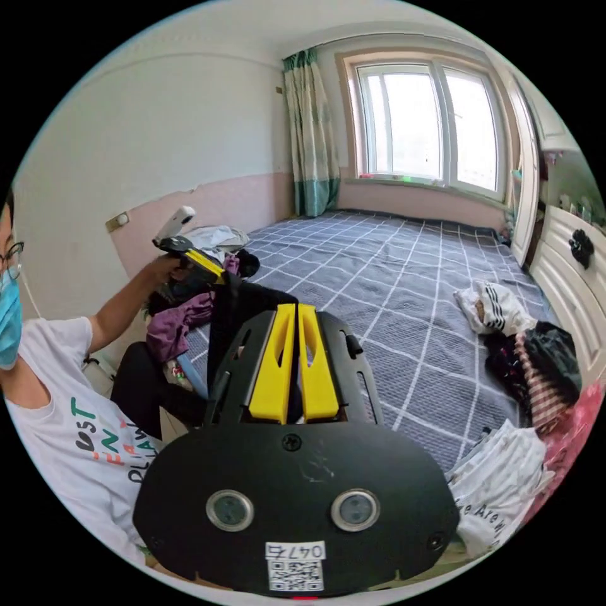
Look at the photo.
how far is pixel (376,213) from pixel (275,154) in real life Approximately 138 centimeters
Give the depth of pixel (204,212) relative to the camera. Approximately 135 centimeters
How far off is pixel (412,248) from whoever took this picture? Approximately 105 centimeters
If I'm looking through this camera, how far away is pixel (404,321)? Approximately 58 centimeters
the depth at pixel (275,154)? Approximately 163 centimeters
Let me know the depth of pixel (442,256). Approximately 93 centimeters
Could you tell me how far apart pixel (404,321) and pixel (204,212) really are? Approximately 174 centimeters
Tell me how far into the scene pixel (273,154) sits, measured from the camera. Approximately 161 centimeters
